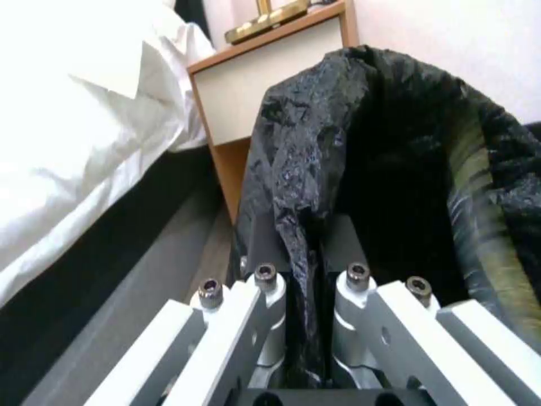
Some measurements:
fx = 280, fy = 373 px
**Question:** How far from the camera would you say the point at (394,113) is?
**Answer:** 16.0 cm

**Question:** The point at (304,215) or the point at (52,224): which one is nearer the camera?
**Answer:** the point at (304,215)

**Question:** Check: the point at (513,60) nearer than 200 cm to camera?
**Answer:** yes

**Question:** Please report the distance between the lens and the point at (408,21).
**Answer:** 78.3 cm

**Question:** Which one is less deep in the scene, the point at (473,76) or the point at (38,131)?
**Answer:** the point at (38,131)

